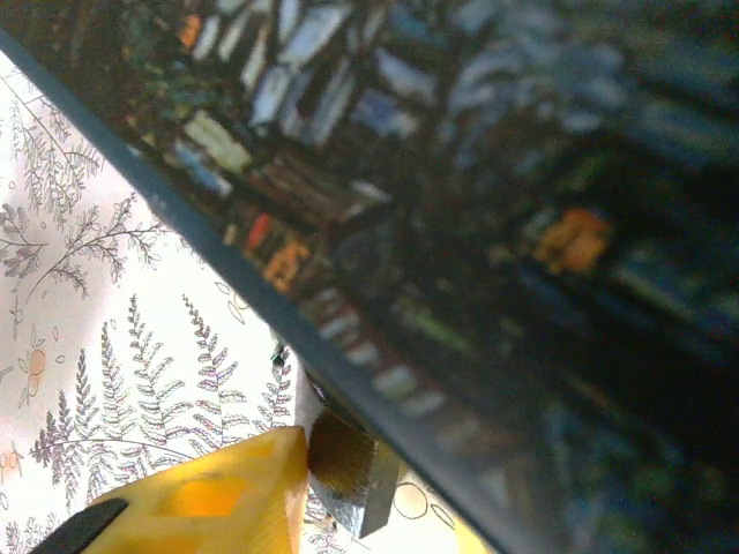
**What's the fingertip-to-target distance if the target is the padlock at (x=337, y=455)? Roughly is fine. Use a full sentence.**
The straight-line distance between the gripper tips and the padlock at (x=337, y=455) is 11 mm.

